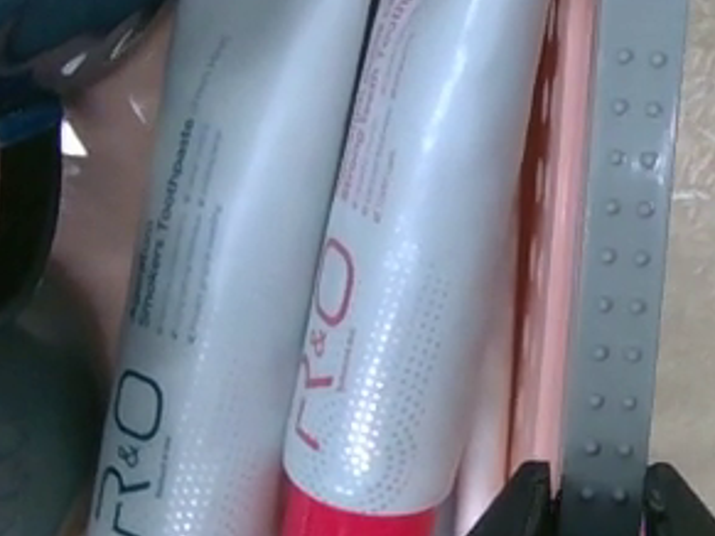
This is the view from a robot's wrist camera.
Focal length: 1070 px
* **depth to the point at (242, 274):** 19.2cm
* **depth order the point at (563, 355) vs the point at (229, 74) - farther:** The point at (229, 74)
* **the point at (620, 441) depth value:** 13.2cm
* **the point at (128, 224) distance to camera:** 22.6cm
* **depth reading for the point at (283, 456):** 19.7cm
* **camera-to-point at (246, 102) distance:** 19.0cm
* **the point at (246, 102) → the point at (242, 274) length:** 2.9cm
